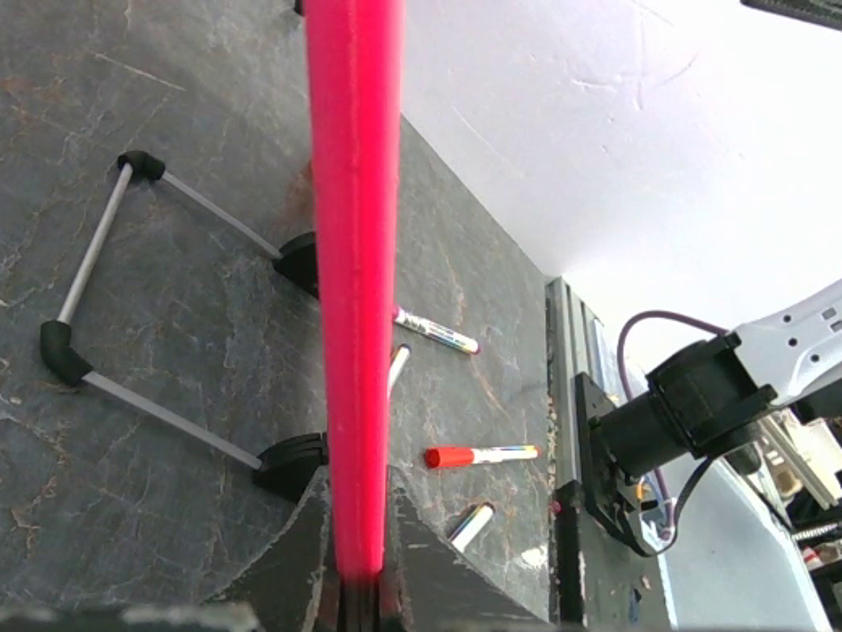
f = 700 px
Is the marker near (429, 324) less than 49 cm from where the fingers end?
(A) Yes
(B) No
(A) Yes
